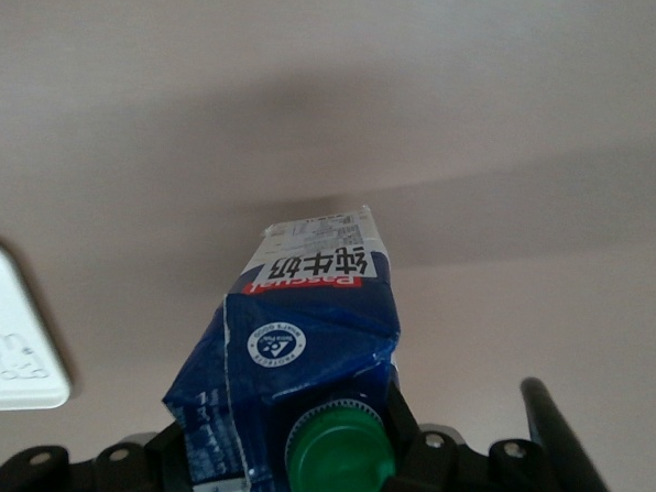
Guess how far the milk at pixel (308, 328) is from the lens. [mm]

Depth: 139mm.

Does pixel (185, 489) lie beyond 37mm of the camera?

yes

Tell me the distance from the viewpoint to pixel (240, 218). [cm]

It's 38.7cm away.

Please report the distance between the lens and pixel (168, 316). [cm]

Approximately 44.2cm.

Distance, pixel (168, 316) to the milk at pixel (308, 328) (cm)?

Close to 34.5cm.

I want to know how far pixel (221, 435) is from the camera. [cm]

12.1cm.

